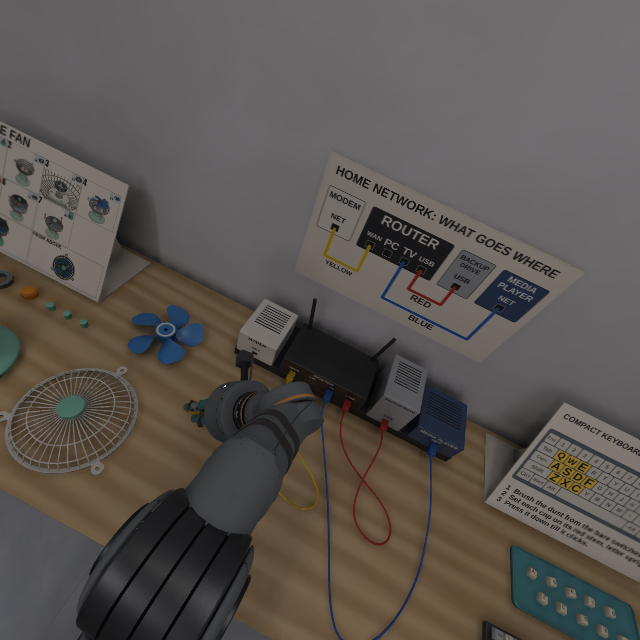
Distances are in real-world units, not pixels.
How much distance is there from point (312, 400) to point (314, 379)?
35.3 cm

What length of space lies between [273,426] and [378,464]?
0.530 meters

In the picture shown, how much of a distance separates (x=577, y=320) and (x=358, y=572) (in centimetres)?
64.4

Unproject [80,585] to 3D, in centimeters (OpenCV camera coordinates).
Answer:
(-75.4, 83.6, 106.5)

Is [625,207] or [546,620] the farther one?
[546,620]

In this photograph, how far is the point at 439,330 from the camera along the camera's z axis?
2.599 ft

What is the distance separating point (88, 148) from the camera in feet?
2.690

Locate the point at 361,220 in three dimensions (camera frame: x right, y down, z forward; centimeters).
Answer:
(8.4, -20.1, 68.3)

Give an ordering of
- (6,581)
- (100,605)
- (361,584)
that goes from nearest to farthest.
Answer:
1. (100,605)
2. (361,584)
3. (6,581)

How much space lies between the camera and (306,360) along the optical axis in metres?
0.810

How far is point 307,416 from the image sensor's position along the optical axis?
42.1 centimetres

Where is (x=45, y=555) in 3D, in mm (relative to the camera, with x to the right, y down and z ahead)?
(-881, 756, 1086)

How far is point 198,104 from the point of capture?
65.1cm

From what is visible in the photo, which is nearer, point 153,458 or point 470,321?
point 153,458

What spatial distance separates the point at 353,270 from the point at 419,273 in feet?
0.478

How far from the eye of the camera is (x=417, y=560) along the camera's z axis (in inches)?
27.04

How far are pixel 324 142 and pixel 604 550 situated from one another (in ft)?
3.557

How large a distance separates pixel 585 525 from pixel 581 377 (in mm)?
347

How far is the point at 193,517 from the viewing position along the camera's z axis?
0.233 meters

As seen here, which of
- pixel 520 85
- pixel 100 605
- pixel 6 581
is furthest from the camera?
pixel 6 581

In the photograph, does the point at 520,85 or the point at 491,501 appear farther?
the point at 491,501

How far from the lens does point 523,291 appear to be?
0.657m

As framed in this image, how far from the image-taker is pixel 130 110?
712mm
